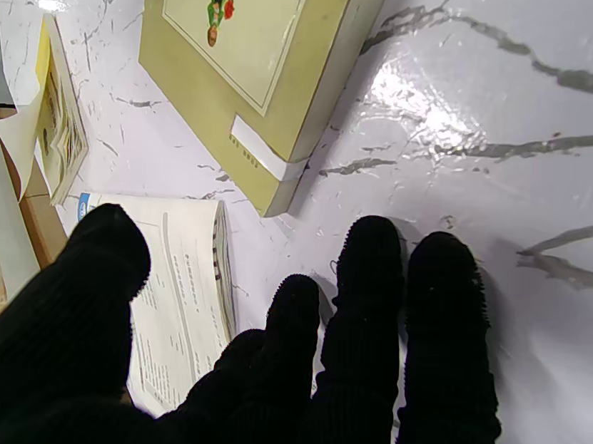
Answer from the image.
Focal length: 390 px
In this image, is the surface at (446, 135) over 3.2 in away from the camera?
yes
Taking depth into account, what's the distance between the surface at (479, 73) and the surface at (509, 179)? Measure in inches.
approximately 1.1 in
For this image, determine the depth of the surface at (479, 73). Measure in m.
approximately 0.103 m
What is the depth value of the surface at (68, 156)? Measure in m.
approximately 0.388 m
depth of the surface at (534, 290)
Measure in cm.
approximately 10.0 cm
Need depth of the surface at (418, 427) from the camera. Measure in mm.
approximately 80 mm
